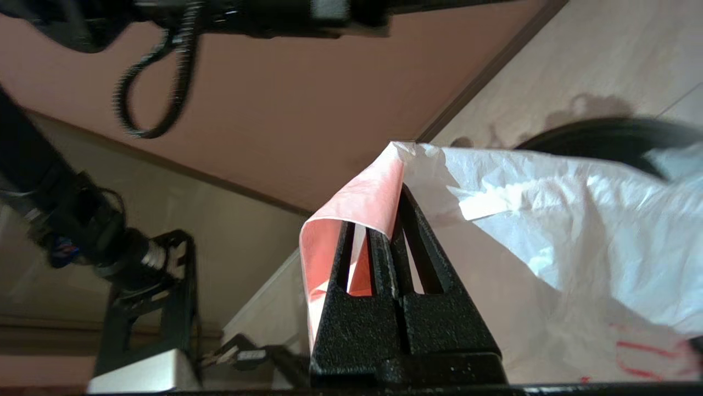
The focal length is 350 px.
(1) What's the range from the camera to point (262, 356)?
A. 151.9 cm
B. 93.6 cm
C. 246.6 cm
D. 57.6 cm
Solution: D
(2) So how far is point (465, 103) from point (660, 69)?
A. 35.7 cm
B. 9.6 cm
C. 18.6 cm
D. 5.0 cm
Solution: A
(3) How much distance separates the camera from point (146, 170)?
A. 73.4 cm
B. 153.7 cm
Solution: A
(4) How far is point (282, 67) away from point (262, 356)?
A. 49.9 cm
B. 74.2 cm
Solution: A
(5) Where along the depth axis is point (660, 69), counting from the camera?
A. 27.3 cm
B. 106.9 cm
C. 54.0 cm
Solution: C
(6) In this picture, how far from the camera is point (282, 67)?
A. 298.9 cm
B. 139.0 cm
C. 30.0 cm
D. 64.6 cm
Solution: D
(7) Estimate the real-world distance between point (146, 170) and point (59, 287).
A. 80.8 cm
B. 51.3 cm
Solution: B
